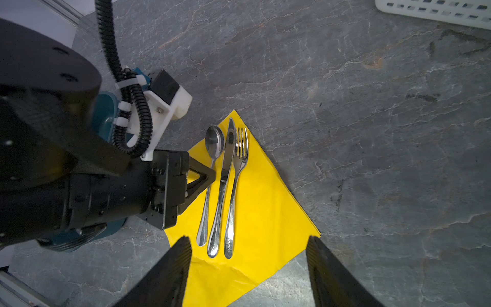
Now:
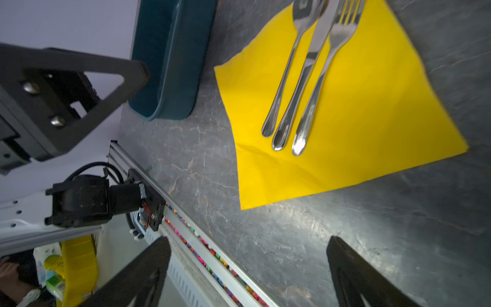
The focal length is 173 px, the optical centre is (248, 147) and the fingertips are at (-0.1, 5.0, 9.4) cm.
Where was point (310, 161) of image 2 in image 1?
[239, 261]
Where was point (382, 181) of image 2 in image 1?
[286, 268]
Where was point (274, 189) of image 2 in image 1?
[216, 299]
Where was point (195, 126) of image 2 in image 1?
[129, 239]
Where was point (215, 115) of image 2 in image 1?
[151, 225]
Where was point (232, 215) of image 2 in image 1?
out of view
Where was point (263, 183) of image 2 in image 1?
[205, 295]
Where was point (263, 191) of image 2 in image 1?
[206, 304]
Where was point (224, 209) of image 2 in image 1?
out of view
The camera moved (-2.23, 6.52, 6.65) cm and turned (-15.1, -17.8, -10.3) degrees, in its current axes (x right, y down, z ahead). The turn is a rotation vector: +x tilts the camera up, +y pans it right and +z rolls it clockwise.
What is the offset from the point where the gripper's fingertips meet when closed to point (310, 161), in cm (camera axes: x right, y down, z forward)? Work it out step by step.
Same point in image 1: (239, 261)
Lens distortion: small, but non-square pixels can throw off triangulation
Depth ≈ 18.2 cm
Right of the camera ≈ 6.6 cm
Down from the camera ≈ 1.3 cm
From the fingertips = (right, down, depth) - fingertips = (6.6, 1.3, 18.2) - (-0.1, 5.0, 9.4) = (6.7, -3.7, 8.8) cm
Between the fingers? no
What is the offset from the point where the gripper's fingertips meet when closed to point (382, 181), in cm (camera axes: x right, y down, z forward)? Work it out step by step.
Same point in image 1: (286, 268)
Lens distortion: small
With the camera's turn undone = (286, 268) rotated by (15.1, 17.8, 10.3) degrees = (320, 226)
Shift in x = 320 - 382 = -62 px
Pixels from centre = 320 - 248 = 72 px
Depth = (focal length * move right - pixels from centre * move ahead) / shift = (173 * (-2.23) - 72 * 6.65) / (-62) = (-385.79 - 478.8) / (-62) = -864.59 / (-62) = 13.9 cm
Right of the camera ≈ 10.8 cm
Down from the camera ≈ 2.6 cm
From the fingertips = (right, down, depth) - fingertips = (10.8, 2.6, 13.9) - (-0.1, 5.0, 9.4) = (10.9, -2.4, 4.5) cm
Between the fingers? no
